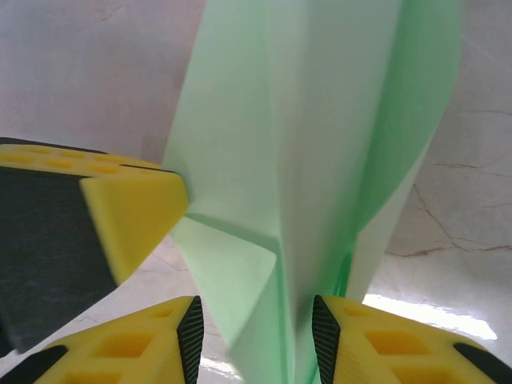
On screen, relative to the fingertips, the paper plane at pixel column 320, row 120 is higher.
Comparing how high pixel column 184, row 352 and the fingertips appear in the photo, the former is lower.
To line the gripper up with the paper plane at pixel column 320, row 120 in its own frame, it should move 2.2 cm to the right and 4.7 cm up.
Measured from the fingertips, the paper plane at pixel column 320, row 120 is 6.6 cm away.
